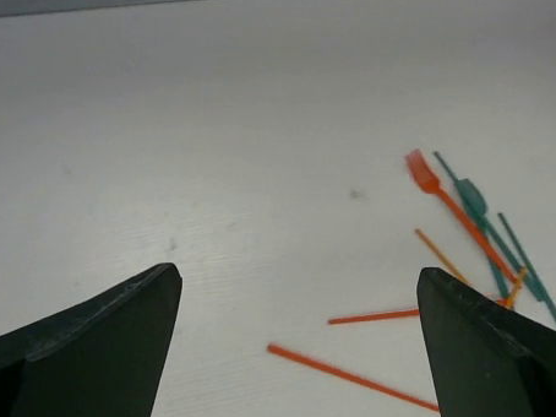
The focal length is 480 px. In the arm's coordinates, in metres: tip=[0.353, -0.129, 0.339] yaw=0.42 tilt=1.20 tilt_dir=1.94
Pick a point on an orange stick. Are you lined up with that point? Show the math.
Orange stick: pixel (276, 348)
Going straight down, the gripper lands at: (270, 342)
Error right in the picture ≈ 0.006 m
Error up in the picture ≈ -0.006 m
Picture right, in the arm's axes = (cos(yaw), sin(yaw)) = (cos(0.42), sin(0.42)) = (0.913, 0.408)
Picture up, in the arm's axes = (-sin(yaw), cos(yaw)) = (-0.408, 0.913)
Move = error right * picture right + error up * picture up = 0.006 * (0.913, 0.408) + (-0.006) * (-0.408, 0.913) = (0.008, -0.003) m
Goal = tip + move = (0.353, -0.129) + (0.008, -0.003) = (0.361, -0.132) m
Distance to move = sqrt(0.008^2 + (-0.003)^2) = 0.009 m
Lined up (within 0.02 m)? 0.009 < 0.02, so yes
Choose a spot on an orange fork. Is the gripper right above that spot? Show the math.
Orange fork: pixel (428, 182)
Going straight down, the gripper lands at: (270, 342)
Error right in the picture ≈ 0.162 m
Error up in the picture ≈ 0.166 m
Picture right, in the arm's axes = (cos(yaw), sin(yaw)) = (cos(0.42), sin(0.42)) = (0.913, 0.408)
Picture up, in the arm's axes = (-sin(yaw), cos(yaw)) = (-0.408, 0.913)
Move = error right * picture right + error up * picture up = 0.162 * (0.913, 0.408) + 0.166 * (-0.408, 0.913) = (0.080, 0.218) m
Goal = tip + move = (0.353, -0.129) + (0.080, 0.218) = (0.433, 0.089) m
Distance to move = sqrt(0.080^2 + 0.218^2) = 0.232 m
Lined up (within 0.02 m)? 0.232 >= 0.02, so no
